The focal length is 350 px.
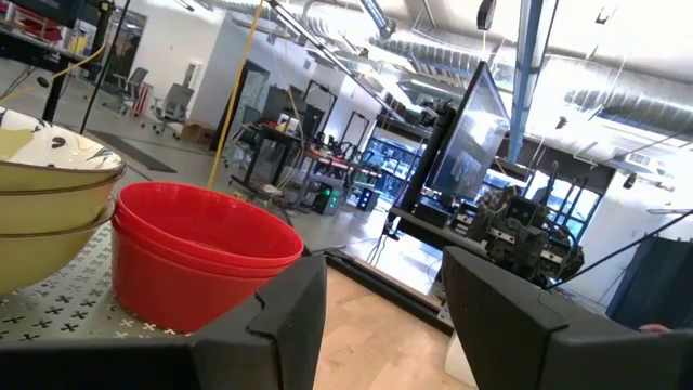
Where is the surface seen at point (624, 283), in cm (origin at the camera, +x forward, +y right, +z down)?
(418.9, 331.8, 102.7)

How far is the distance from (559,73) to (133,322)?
384.1 centimetres

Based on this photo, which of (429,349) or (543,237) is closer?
(543,237)

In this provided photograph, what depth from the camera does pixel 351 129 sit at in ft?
16.31

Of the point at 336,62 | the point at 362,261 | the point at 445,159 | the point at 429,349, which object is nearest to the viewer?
the point at 429,349

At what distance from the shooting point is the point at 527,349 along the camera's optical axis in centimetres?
6.4

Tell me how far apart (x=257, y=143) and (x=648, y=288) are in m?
4.80

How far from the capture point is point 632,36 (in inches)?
104.49

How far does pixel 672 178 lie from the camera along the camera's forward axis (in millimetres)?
4020

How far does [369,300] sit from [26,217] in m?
0.65

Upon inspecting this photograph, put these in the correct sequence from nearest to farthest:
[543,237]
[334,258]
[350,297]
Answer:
[543,237], [350,297], [334,258]

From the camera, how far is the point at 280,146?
469.7 centimetres

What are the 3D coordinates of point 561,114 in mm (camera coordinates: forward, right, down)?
(3648, 2223, -880)

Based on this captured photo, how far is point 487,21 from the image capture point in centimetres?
289.0

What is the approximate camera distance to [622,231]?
4.39m

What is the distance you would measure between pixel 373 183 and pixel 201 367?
5.40 m

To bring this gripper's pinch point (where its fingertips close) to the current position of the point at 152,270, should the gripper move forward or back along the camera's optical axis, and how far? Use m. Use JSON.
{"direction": "forward", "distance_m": 0.074}

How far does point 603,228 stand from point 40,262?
5.48m

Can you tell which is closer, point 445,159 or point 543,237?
point 543,237

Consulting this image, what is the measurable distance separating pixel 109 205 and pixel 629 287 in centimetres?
522.7

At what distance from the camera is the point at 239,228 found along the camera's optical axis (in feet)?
0.94

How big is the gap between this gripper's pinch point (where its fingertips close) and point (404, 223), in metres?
1.12

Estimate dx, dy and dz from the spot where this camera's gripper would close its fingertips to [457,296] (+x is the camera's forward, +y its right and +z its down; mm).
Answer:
(-16, 19, 7)

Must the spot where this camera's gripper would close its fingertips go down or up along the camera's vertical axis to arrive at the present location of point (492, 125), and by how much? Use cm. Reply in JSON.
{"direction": "up", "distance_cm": 32.8}

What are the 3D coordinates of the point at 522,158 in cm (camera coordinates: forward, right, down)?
(450.9, 223.3, -51.0)

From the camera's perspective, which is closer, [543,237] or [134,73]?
[543,237]

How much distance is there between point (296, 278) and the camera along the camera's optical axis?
0.08 meters
